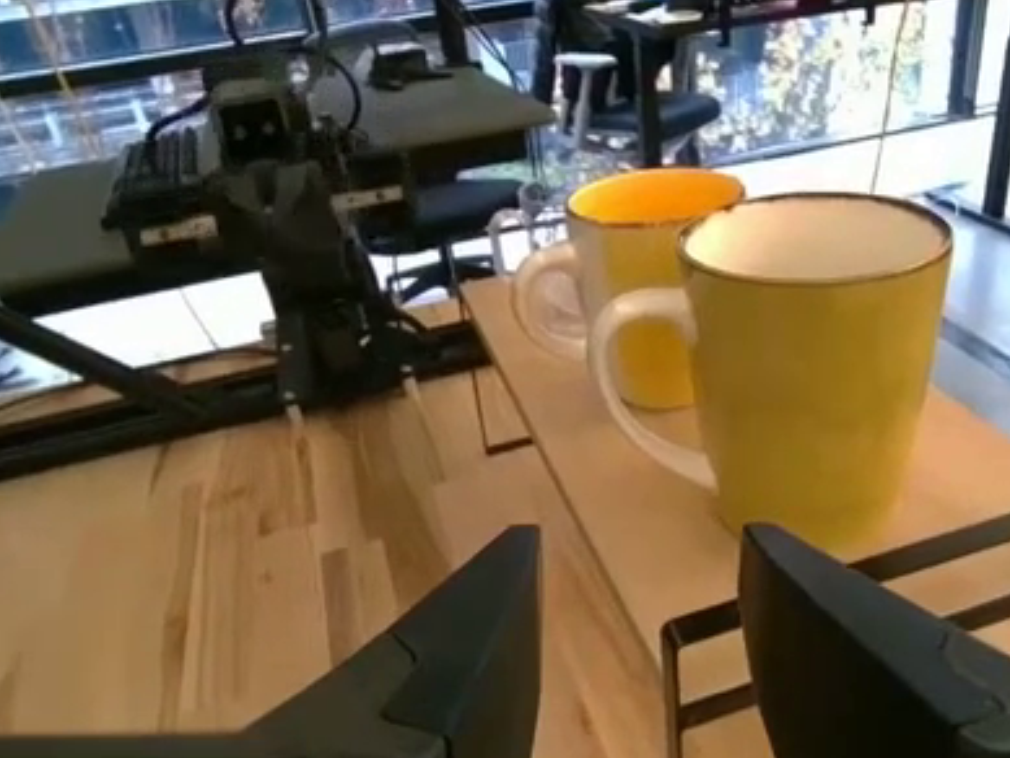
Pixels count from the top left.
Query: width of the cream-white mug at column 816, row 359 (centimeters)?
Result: Approx. 12.0 centimetres
